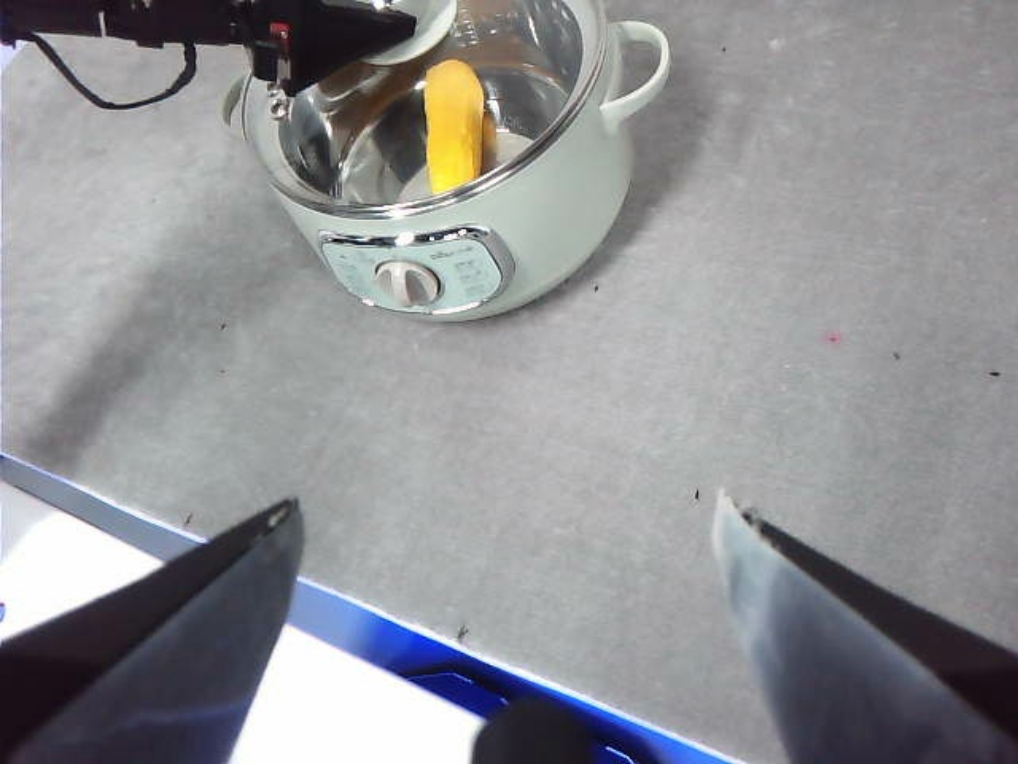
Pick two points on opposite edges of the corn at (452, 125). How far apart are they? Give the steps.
Actual span: about 4.4 cm
Endpoints: (426, 127), (485, 124)
Span in the image = sqrt((485 - 426)^2 + (127 - 124)^2) = 59 px
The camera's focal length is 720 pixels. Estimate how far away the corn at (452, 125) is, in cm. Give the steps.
Distance = focal length * actual span / span in the image = 720 * 4.4 / 59 = 53.7 cm
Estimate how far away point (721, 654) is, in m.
0.39
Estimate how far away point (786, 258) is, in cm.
48.6
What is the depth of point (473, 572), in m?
0.44
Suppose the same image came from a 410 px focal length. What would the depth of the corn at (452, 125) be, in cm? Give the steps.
Distance = focal length * actual span / span in the image = 410 * 4.4 / 59 = 30.6 cm
